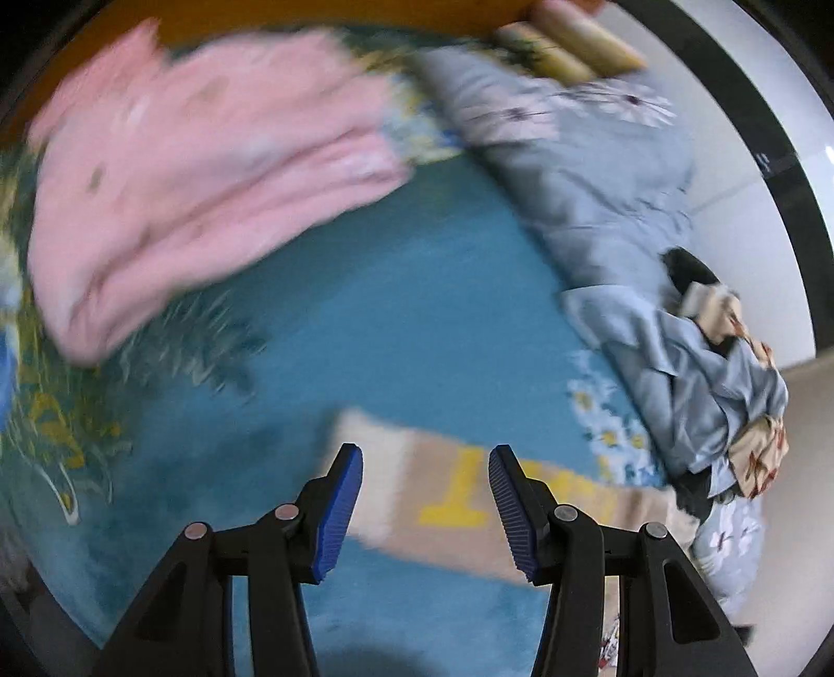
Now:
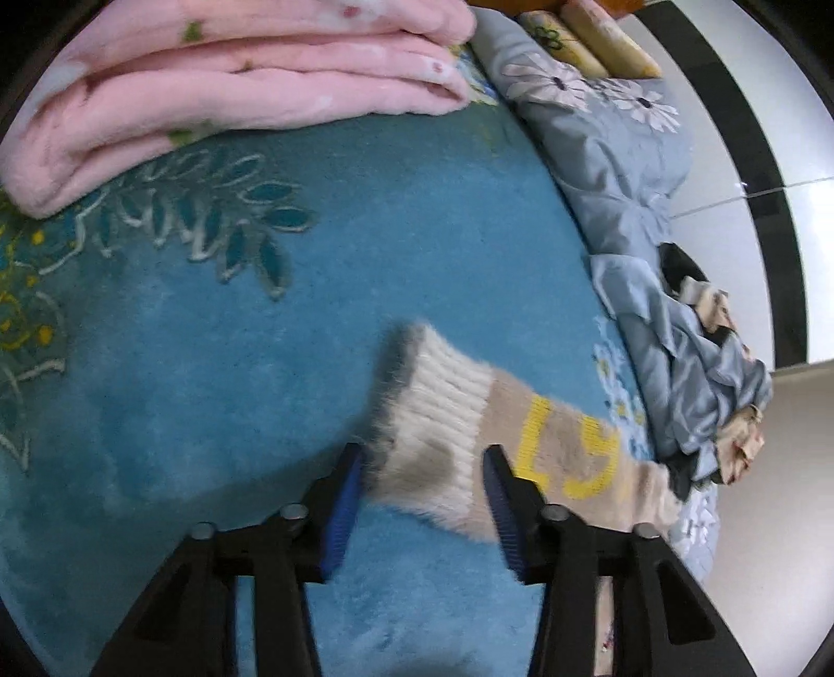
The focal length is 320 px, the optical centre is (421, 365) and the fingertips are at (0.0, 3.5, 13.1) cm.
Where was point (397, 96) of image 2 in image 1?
[328, 205]
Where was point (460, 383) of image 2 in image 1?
[378, 449]
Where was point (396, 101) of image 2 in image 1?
[328, 210]
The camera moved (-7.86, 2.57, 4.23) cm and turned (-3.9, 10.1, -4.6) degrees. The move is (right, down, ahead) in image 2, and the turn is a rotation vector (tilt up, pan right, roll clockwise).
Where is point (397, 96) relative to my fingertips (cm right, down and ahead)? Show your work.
In image 1: (328, 205)
Lens distortion: too large to triangulate
Depth ≈ 14.6 cm
Right of the camera ≈ -1.5 cm
Down from the camera ≈ -16.8 cm
From the fingertips = (right, down, depth) - fingertips = (-1.5, -16.8, 14.6) - (0.0, 3.5, 13.1) = (-1.5, -20.3, 1.5) cm
Between the fingers? no
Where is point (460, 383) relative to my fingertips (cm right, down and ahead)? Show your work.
In image 1: (378, 449)
Lens distortion: small
Corrected for the turn = (378, 449) rotated by (3.9, -10.1, 4.6) degrees = (314, 423)
Disparity in x = 314 - 460 = -146 px
Pixels from centre = 314 - 421 = -107 px
Depth = (focal length * move right - pixels from centre * move ahead) / disparity = (320 * (-7.86) - (-107) * 4.23) / (-146) = (-2515.2 - (-452.61)) / (-146) = -2062.59 / (-146) = 14.1 cm
Right of the camera = (x - centre x) * depth / focal length = (460 - 421) * 14.1 / 320 = 1.7 cm
Down from the camera = (y - centre y) * depth / focal length = (383 - 365) * 14.1 / 320 = 0.8 cm
From the fingertips = (right, down, depth) - fingertips = (1.7, 0.8, 14.1) - (0.0, 3.5, 13.1) = (1.7, -2.7, 1.0) cm
Between the fingers? no
